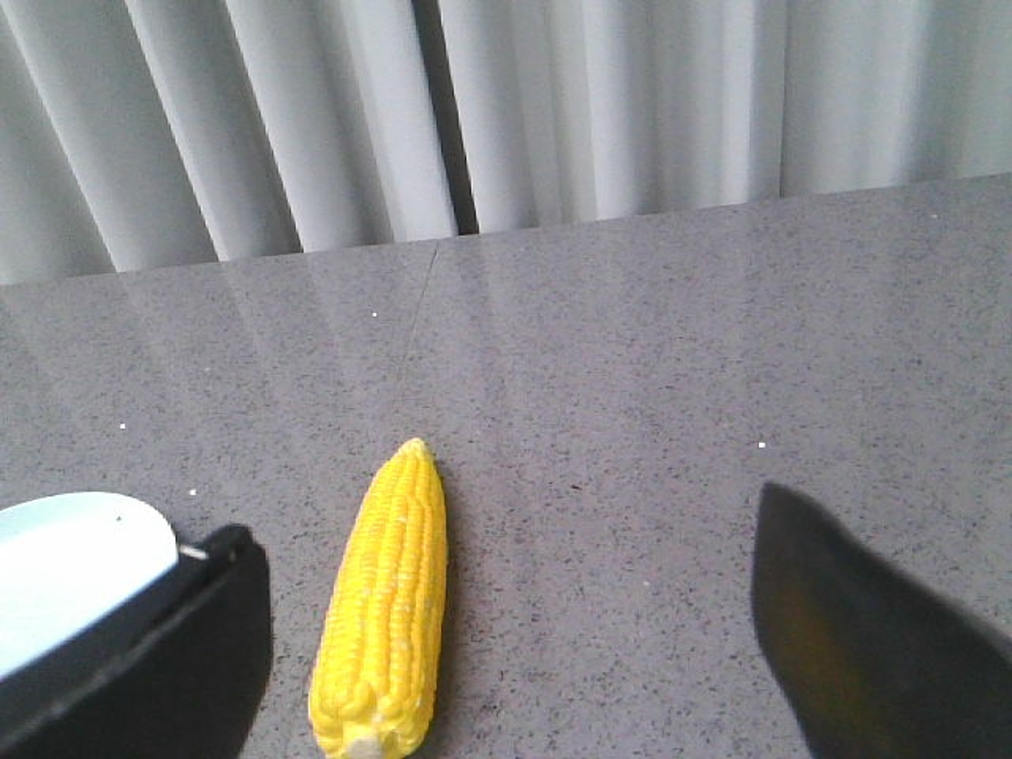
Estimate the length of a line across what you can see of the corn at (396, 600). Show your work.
Actual span ≈ 5.0 cm
Edge pixels: (333, 593), (446, 606)
Span in pixels = √((446 − 333)² + (606 − 593)²) = 114 px
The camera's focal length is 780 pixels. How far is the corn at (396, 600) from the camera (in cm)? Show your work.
Distance = focal length × actual span ÷ span in pixels = 780 × 5.0 ÷ 114 = 34.2 cm
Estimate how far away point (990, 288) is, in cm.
53.7
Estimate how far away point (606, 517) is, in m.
0.409
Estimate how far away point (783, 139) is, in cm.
69.9
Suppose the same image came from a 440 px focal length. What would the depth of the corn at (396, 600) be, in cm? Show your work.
Distance = focal length × actual span ÷ span in pixels = 440 × 5.0 ÷ 114 = 19.3 cm
